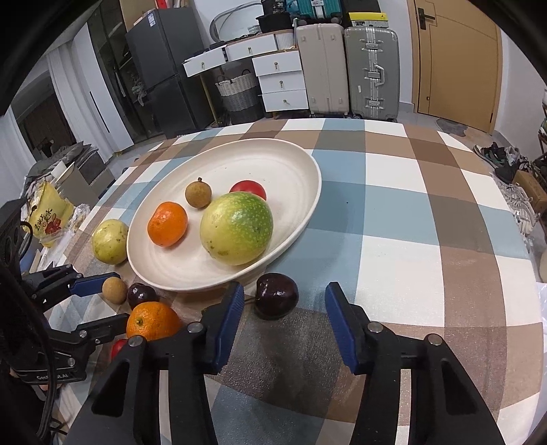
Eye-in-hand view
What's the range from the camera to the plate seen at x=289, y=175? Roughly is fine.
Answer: 21 cm
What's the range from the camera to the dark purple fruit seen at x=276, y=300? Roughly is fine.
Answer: 12 cm
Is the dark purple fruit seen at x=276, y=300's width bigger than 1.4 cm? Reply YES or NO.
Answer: YES
